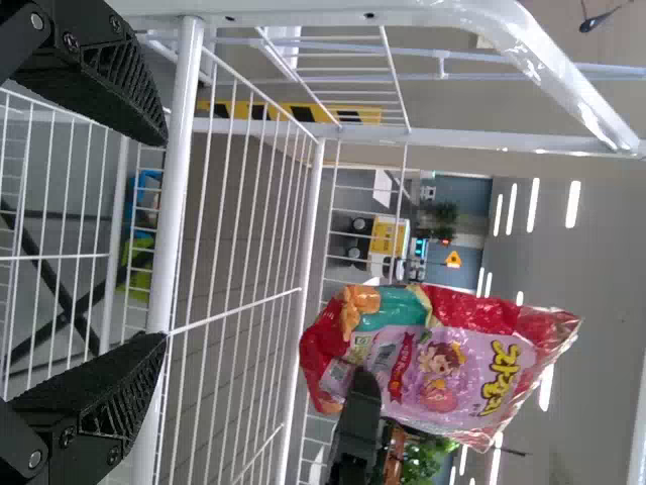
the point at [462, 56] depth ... 109.9 cm
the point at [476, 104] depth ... 136.1 cm
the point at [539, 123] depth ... 129.9 cm
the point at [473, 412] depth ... 32.6 cm
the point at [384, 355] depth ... 34.1 cm
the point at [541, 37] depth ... 20.5 cm
